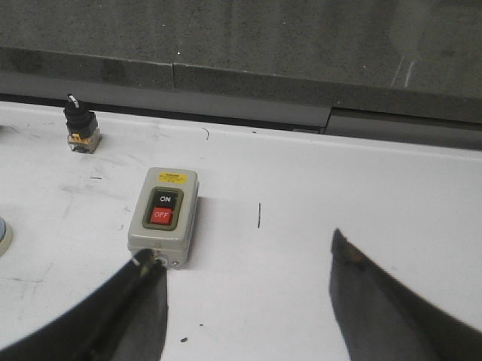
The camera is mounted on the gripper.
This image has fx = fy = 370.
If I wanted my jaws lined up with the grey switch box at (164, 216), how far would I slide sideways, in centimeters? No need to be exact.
Looks like 8 centimeters left.
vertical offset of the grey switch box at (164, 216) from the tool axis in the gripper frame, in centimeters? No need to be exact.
The TCP, moving up or down in the gripper's frame to center on the grey switch box at (164, 216), needs to go 10 centimeters down.
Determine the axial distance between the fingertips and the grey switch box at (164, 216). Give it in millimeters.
The grey switch box at (164, 216) is 225 millimeters ahead.
